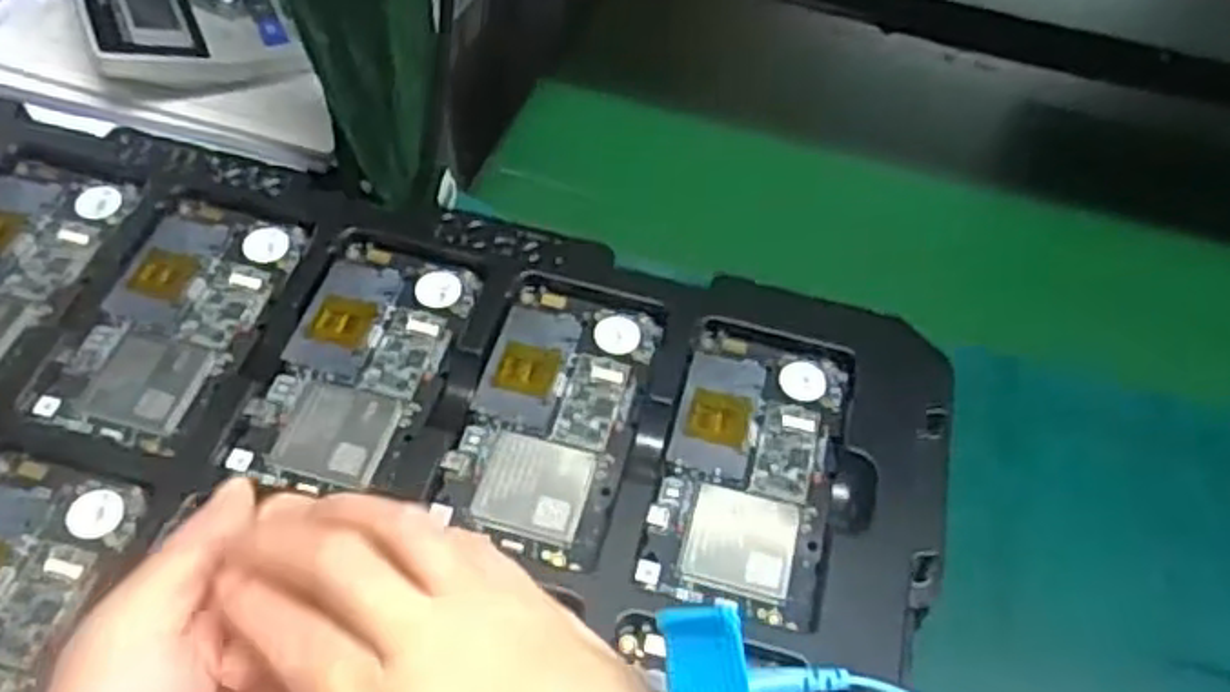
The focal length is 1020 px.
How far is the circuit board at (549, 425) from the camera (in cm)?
42.8
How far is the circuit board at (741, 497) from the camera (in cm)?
41.9
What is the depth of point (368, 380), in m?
0.43
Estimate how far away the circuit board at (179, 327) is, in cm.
44.2
